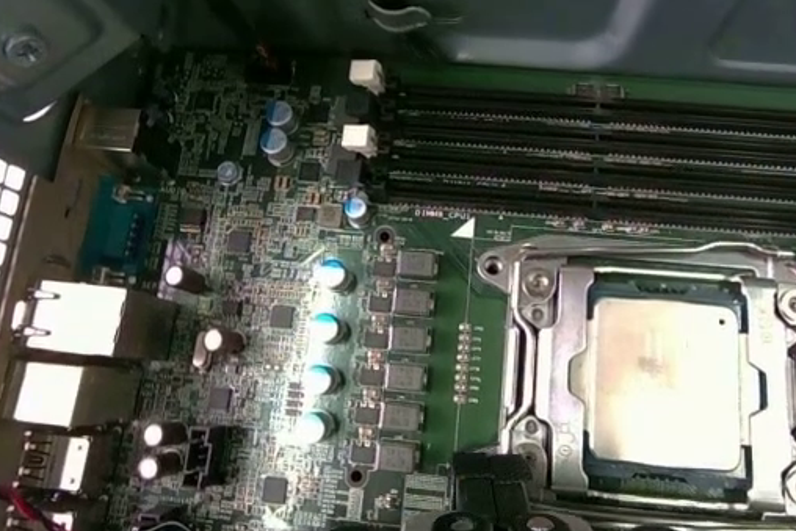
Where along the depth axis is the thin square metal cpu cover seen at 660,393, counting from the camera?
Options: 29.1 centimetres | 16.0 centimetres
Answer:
16.0 centimetres
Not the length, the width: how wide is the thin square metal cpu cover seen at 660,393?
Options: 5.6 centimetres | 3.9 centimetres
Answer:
3.9 centimetres
